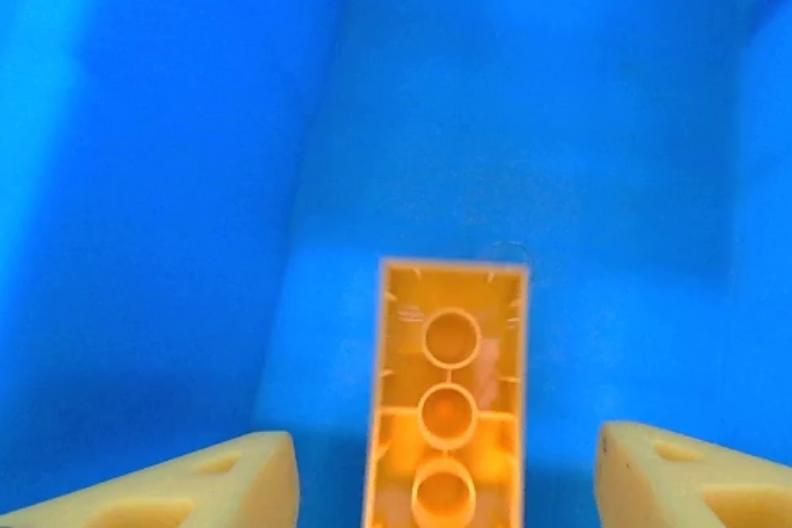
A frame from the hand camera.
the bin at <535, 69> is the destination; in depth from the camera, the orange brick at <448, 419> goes farther
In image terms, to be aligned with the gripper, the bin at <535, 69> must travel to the left.
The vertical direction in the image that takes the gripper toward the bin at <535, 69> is up.
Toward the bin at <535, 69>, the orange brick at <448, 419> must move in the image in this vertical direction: up.
